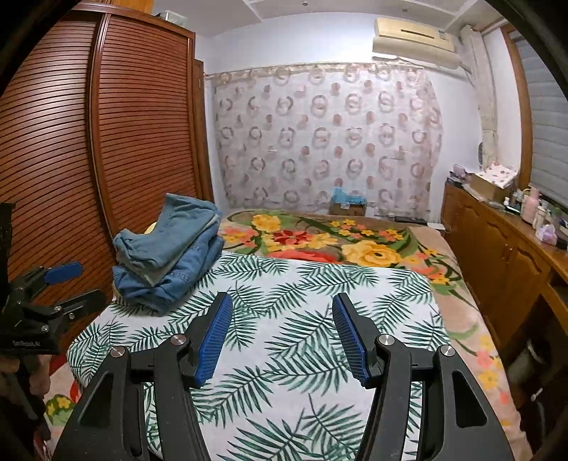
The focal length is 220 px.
depth check: point (x=333, y=291) vs the slatted wooden wardrobe at pixel (x=107, y=142), which is farther the slatted wooden wardrobe at pixel (x=107, y=142)
In terms of distance to the camera, which is greater: the bed at pixel (x=355, y=284) or the flowered blanket at pixel (x=337, y=241)? the flowered blanket
Point (x=153, y=322) or point (x=262, y=164): which one is farther away from the camera? point (x=262, y=164)
